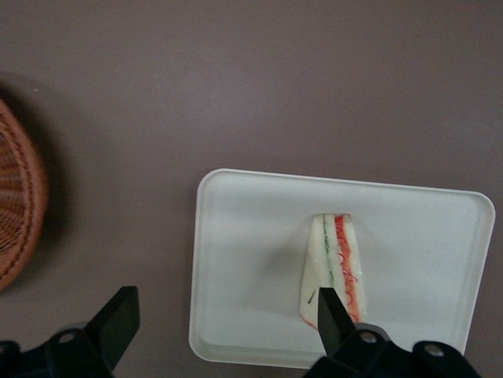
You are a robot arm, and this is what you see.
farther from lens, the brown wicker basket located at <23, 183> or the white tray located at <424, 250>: the white tray
